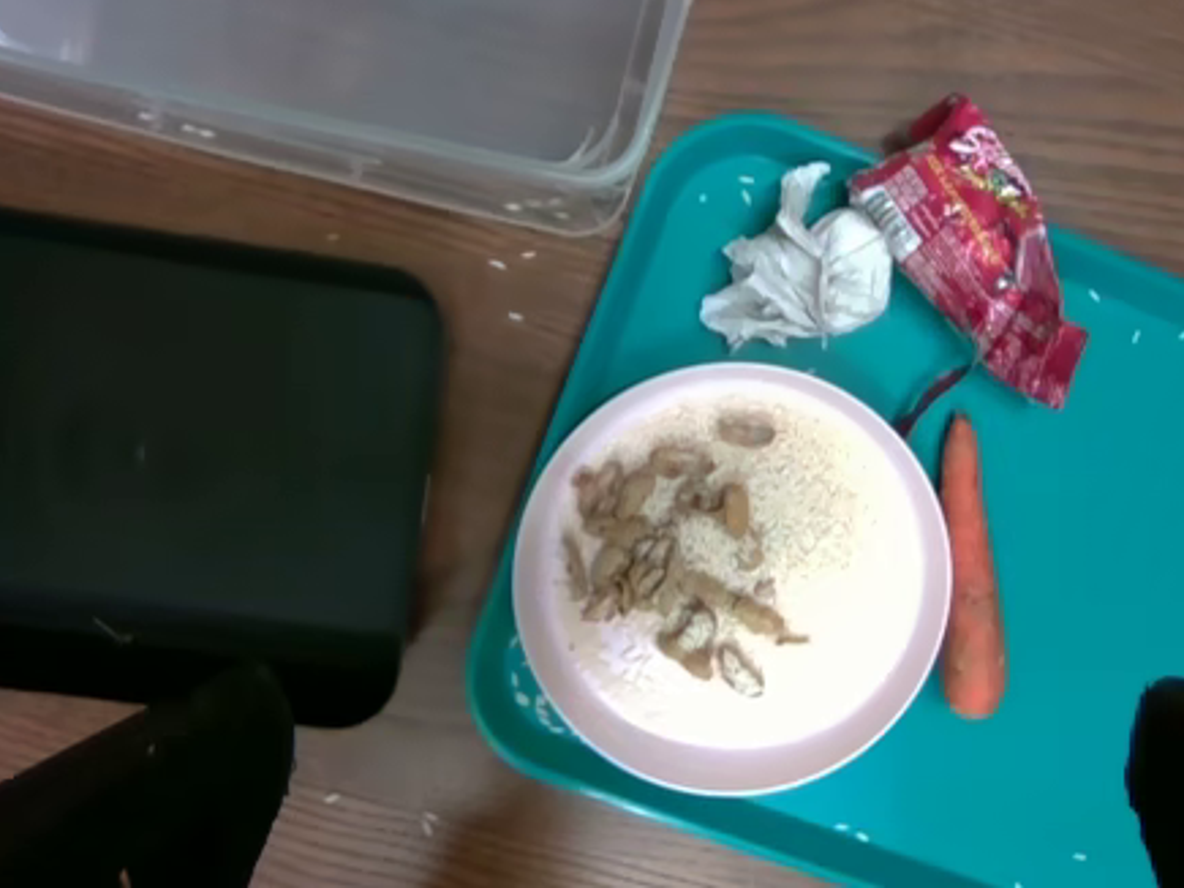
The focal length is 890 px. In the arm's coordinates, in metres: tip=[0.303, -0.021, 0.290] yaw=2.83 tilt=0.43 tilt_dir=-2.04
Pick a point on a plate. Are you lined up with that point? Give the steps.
Plate: at (695, 766)
Going straight down, the gripper lands at: (662, 455)
Offset right in the picture ≈ 0.016 m
Offset up in the picture ≈ -0.137 m
Picture right, in the arm's axes = (cos(yaw), sin(yaw)) = (cos(2.83), sin(2.83)) = (-0.952, 0.307)
Picture up, in the arm's axes = (-sin(yaw), cos(yaw)) = (-0.307, -0.952)
Move = offset right × picture right + offset up × picture up = 0.016 × (-0.952, 0.307) + (-0.137) × (-0.307, -0.952) = (0.027, 0.135) m
New position = tip + move = (0.303, -0.021) + (0.027, 0.135) = (0.330, 0.114) m
Distance to move = √(0.027² + 0.135²) = 0.138 m
Lined up (within 0.02 m)? 0.138 ≥ 0.02, so no
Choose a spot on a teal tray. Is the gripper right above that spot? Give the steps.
Teal tray: at (973, 804)
Going straight down, the gripper lands at: (662, 455)
Offset right in the picture ≈ 0.145 m
Offset up in the picture ≈ -0.162 m
Picture right, in the arm's axes = (cos(yaw), sin(yaw)) = (cos(2.83), sin(2.83)) = (-0.952, 0.307)
Picture up, in the arm's axes = (-sin(yaw), cos(yaw)) = (-0.307, -0.952)
Move = offset right × picture right + offset up × picture up = 0.145 × (-0.952, 0.307) + (-0.162) × (-0.307, -0.952) = (-0.088, 0.199) m
New position = tip + move = (0.303, -0.021) + (-0.088, 0.199) = (0.215, 0.178) m
Distance to move = √((-0.088)² + 0.199²) = 0.218 m
Lined up (within 0.02 m)? 0.218 ≥ 0.02, so no
